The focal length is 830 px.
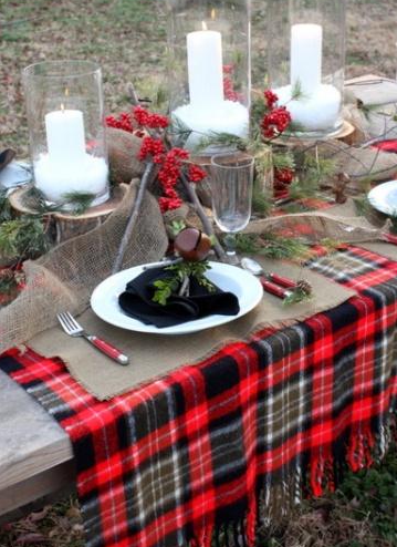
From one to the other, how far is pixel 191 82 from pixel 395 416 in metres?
0.93

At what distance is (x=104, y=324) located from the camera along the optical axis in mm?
1442

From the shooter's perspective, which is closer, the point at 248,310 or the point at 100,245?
the point at 248,310

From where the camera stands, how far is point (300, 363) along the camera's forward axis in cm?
145

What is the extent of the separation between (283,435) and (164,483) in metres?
0.28

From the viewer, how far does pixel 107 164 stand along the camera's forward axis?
1.76 meters

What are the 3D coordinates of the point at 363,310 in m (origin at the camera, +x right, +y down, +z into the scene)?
(0.30, 0.07, 1.51)

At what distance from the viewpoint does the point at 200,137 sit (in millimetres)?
1822

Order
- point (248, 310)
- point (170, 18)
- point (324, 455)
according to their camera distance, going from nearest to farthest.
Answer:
point (248, 310) < point (324, 455) < point (170, 18)

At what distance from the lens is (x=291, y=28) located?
211 cm

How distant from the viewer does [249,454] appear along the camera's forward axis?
4.78 feet

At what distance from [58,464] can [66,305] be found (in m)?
0.37

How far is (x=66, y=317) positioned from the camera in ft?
4.74

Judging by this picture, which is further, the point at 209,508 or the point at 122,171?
the point at 122,171

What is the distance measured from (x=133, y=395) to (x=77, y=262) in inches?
16.6

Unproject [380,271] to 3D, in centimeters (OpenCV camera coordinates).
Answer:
(36, 0, 161)

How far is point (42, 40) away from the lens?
6.73 meters

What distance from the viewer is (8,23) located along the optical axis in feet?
23.3

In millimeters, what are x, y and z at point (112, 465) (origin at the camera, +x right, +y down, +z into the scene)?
(-130, 290, 1249)

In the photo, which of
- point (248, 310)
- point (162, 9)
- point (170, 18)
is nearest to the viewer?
point (248, 310)

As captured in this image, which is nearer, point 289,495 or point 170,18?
point 289,495

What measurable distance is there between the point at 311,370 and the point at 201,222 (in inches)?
15.8

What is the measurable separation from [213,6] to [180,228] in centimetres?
64
